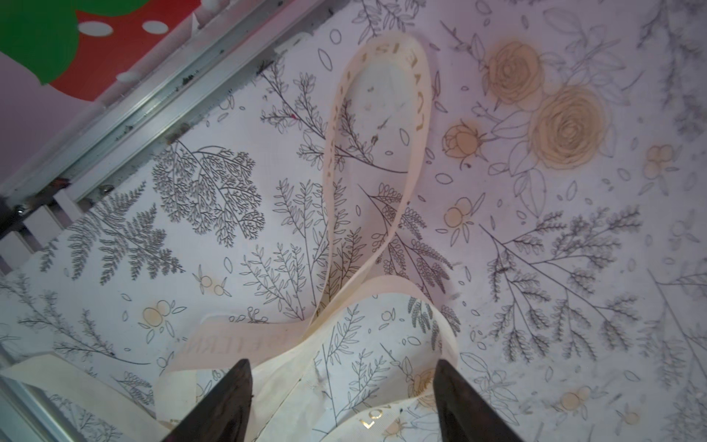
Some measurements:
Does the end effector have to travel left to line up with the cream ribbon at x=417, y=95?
no
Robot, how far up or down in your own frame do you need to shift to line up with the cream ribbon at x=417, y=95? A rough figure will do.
I'd say 4 in up.
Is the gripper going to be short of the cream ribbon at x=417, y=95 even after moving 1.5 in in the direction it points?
yes
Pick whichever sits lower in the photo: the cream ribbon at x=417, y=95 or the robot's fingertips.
In the photo, the robot's fingertips appear lower than the cream ribbon at x=417, y=95.
